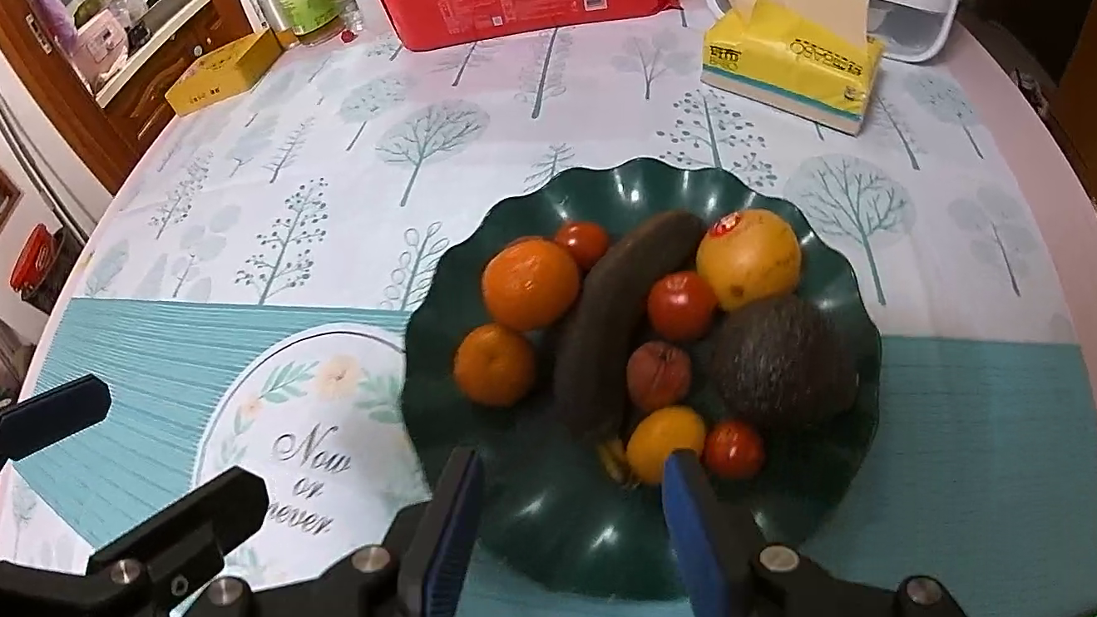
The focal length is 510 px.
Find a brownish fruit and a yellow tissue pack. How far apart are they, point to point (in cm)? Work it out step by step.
Brownish fruit: at (656, 376), depth ≈ 22.0 cm
Yellow tissue pack: at (792, 69), depth ≈ 31.0 cm
Offset across the image ≈ 24.3 cm
Depth offset = 31.0 - 22.0 = 9.0 cm
Total distance = sqrt(offset across the image^2 + depth offset^2) = sqrt(24.3^2 + 9.0^2) = 25.9 cm
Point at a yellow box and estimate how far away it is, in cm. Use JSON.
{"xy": [222, 77], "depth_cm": 50.6}
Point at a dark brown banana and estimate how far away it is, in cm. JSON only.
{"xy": [612, 332], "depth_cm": 22.9}
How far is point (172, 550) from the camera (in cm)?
7.6
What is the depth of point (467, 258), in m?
0.282
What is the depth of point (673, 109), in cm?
35.9
